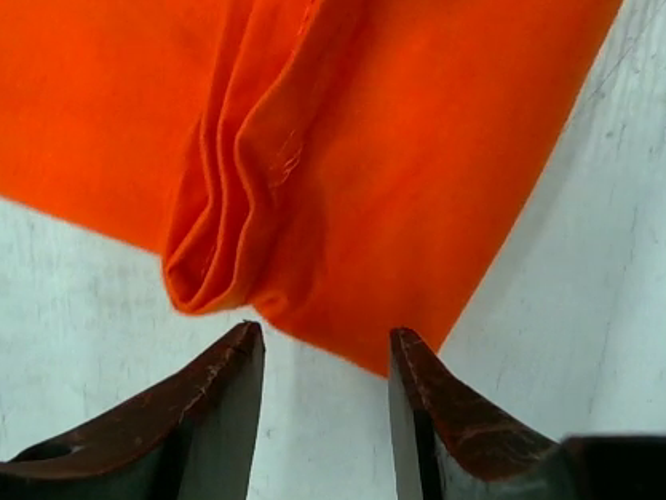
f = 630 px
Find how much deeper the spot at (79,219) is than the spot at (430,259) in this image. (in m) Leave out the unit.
0.028
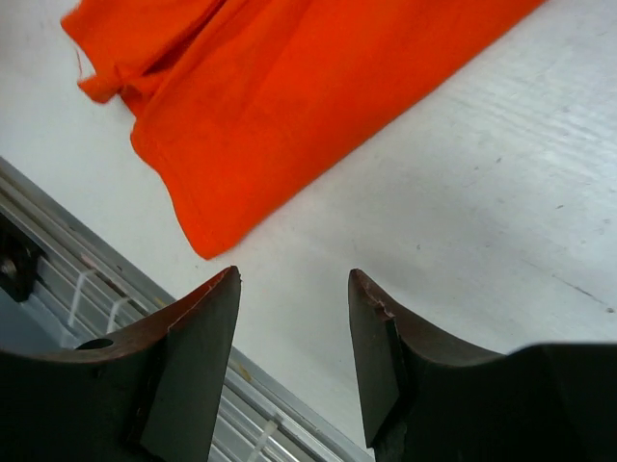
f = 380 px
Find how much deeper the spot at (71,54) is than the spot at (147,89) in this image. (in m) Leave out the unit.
0.055
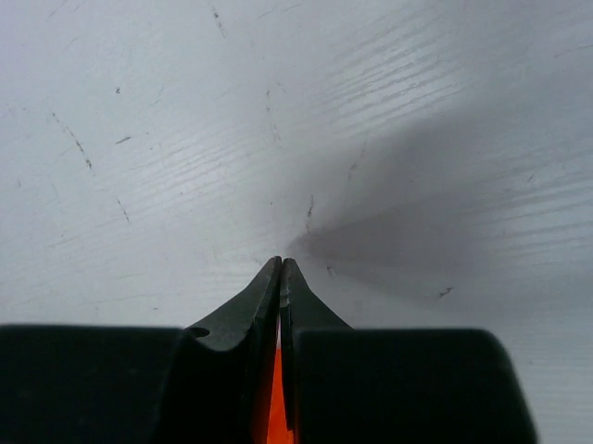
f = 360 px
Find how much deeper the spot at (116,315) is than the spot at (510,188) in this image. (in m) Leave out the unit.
0.118
